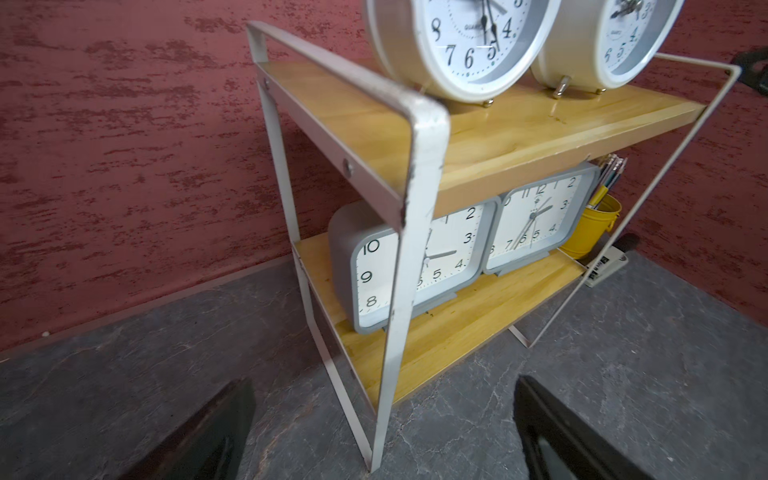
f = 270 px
1. If the gripper moves 0.21 m in the direction it points, is it still short of the clock located at (460,49), or not?
nope
2. does the gripper's pointing line pass within 0.051 m of the clock located at (460,49)
nope
